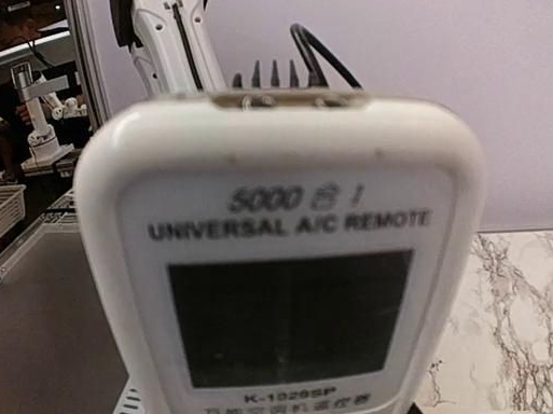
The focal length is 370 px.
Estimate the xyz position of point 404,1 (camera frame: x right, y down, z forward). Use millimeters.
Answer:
(192, -307, 477)

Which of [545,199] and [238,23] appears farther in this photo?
[545,199]

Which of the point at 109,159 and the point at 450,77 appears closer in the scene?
the point at 109,159

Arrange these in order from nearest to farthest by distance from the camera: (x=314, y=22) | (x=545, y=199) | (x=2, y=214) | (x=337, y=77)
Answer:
1. (x=314, y=22)
2. (x=337, y=77)
3. (x=545, y=199)
4. (x=2, y=214)

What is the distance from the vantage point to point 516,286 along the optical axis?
436mm

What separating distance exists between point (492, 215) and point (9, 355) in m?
0.839

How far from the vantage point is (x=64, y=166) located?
1067 millimetres

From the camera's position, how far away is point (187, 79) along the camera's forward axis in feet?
0.896

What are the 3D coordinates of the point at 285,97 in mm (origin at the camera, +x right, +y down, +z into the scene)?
(1, -13, 43)

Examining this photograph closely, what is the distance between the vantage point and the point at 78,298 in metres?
0.507

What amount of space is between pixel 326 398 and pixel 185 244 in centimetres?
3.6

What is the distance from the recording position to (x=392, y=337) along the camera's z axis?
0.173ft

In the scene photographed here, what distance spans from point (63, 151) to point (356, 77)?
102.7 cm

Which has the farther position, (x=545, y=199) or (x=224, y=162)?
(x=545, y=199)

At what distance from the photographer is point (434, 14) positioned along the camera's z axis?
480 mm

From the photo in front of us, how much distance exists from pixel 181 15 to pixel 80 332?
420mm

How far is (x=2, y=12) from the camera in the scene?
1.768ft

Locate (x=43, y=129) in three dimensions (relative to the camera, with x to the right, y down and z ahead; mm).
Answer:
(-777, -261, 1060)

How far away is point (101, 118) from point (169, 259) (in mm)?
661

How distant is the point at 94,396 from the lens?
1.158 feet

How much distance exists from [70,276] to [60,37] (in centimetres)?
47.1

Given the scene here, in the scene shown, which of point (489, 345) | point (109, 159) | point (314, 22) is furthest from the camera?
point (314, 22)

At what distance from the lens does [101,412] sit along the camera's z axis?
0.334 m
